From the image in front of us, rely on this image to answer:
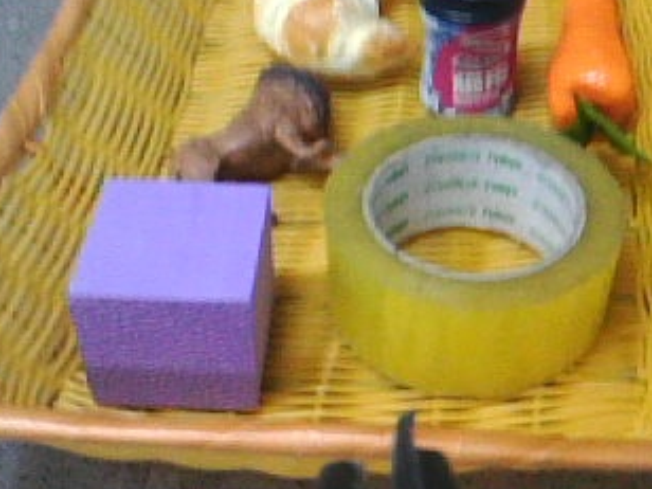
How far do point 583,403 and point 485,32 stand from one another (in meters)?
0.171

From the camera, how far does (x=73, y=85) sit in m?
0.460

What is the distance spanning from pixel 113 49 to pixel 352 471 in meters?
0.406

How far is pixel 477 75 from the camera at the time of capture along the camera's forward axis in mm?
471

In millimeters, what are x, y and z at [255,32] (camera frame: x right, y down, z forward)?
(-37, -110, 543)

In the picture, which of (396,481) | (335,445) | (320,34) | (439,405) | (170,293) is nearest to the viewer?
(396,481)

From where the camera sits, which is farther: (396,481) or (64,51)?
(64,51)

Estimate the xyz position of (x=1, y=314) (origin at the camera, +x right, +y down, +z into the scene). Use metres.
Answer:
(-0.117, 0.025, 0.382)

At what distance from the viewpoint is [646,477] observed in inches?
14.10

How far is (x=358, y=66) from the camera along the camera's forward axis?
0.495 m

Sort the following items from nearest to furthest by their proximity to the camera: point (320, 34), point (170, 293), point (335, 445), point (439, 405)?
point (335, 445)
point (170, 293)
point (439, 405)
point (320, 34)

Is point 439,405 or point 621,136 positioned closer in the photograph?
point 439,405

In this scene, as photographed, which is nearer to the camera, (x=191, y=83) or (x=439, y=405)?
(x=439, y=405)

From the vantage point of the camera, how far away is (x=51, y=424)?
1.007 ft

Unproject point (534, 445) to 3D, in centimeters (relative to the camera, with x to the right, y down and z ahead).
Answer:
(6.0, 5.7, 29.5)

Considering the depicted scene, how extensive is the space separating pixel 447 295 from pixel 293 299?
0.297 ft

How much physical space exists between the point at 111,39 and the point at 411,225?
0.556 feet

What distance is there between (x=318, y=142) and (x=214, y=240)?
111 millimetres

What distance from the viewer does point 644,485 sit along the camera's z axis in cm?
35.6

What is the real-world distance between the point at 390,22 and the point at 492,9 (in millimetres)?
80

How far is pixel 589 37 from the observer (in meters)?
0.479

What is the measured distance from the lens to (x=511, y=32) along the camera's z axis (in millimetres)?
460

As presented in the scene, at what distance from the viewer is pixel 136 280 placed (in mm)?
343
